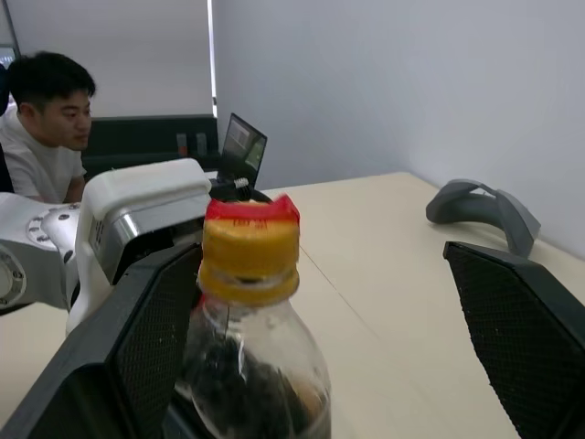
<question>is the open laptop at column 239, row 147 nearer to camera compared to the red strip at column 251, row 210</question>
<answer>no</answer>
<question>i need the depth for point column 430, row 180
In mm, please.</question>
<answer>about 772 mm</answer>
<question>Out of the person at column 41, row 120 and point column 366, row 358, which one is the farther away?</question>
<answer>the person at column 41, row 120</answer>
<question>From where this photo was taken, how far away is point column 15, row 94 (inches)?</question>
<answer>about 34.2 in</answer>
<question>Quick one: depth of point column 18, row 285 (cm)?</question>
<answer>about 20.1 cm</answer>
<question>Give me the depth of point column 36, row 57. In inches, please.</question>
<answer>about 33.6 in</answer>
